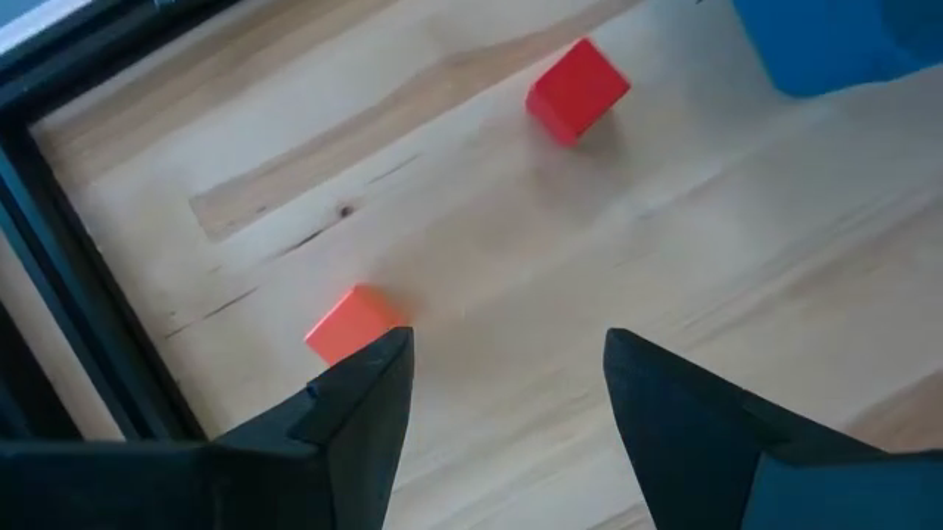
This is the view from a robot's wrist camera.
If the photo is cropped starting at the upper edge, would the small orange-red cube block at (x=361, y=317) be removed before the red block at (x=578, y=90)?
a: no b: yes
Answer: a
If the arm must stay on the far side of the small orange-red cube block at (x=361, y=317) from the red block at (x=578, y=90), which side of the small orange-red cube block at (x=361, y=317) should it be on, right or left?
a: left b: right
Answer: a
If something is placed just right of the small orange-red cube block at (x=361, y=317) in the picture, is it on the side of the small orange-red cube block at (x=361, y=317) that faces the red block at (x=578, y=90)?
a: yes b: no
Answer: a
